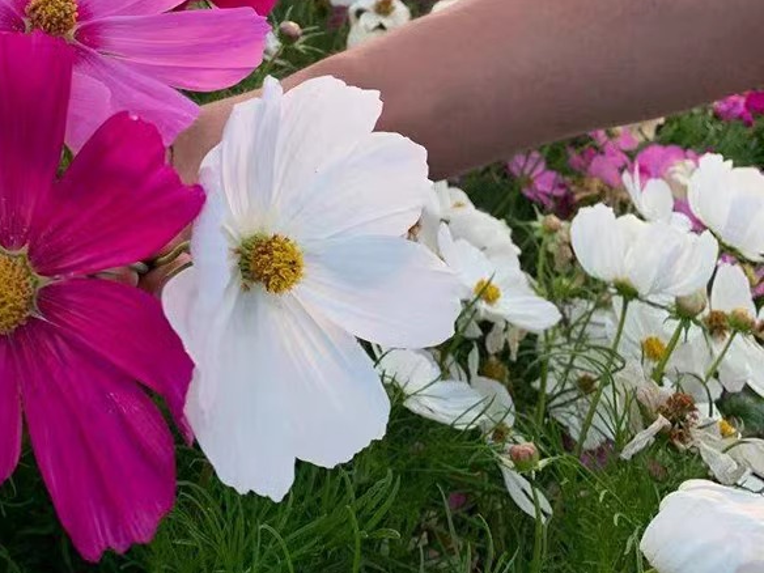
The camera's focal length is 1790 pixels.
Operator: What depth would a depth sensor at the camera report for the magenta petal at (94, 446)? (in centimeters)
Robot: 31.1 centimetres
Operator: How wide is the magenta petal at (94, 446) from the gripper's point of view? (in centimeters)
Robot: 2.3 centimetres
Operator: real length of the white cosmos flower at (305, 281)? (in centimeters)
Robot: 7.8 centimetres
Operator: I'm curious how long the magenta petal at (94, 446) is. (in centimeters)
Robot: 4.2 centimetres
